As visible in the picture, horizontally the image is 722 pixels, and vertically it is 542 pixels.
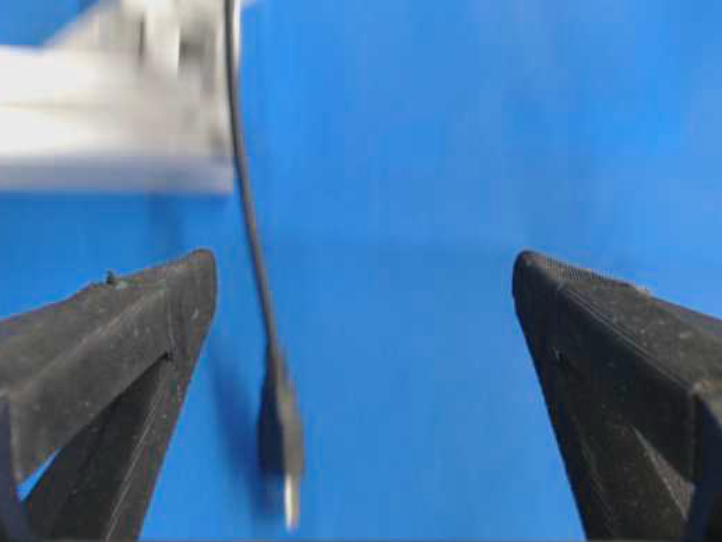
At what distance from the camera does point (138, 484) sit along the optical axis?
0.409 feet

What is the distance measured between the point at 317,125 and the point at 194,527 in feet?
0.447

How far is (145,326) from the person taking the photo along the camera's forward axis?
0.117m

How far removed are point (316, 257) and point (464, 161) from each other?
66 mm

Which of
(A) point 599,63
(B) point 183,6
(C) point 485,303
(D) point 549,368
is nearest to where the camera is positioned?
(D) point 549,368

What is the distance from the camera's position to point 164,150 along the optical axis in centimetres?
26.1

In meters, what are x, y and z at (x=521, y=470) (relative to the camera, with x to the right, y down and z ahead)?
(0.051, 0.063, 0.286)

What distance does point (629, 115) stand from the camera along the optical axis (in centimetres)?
33.5

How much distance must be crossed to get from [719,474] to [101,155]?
21.7 centimetres

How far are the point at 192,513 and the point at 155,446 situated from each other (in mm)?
136

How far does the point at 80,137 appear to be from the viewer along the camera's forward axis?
25.7 centimetres

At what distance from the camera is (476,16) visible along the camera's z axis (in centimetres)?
33.1

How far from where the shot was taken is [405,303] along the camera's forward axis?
0.959 ft

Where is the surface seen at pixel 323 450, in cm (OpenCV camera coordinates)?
(-1.1, 5.5, 27.3)

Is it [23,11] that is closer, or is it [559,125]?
[23,11]

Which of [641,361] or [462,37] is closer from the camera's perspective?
[641,361]

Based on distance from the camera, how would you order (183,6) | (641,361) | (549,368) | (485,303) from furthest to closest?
(485,303) > (183,6) > (549,368) > (641,361)

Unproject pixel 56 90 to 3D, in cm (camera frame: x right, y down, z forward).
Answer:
(-8.8, -5.2, 25.5)

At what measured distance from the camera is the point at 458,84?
32.1cm

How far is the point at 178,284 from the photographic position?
131mm

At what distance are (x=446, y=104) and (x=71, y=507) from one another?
9.17 inches

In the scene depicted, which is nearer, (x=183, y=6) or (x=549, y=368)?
(x=549, y=368)

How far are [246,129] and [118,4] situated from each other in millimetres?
57
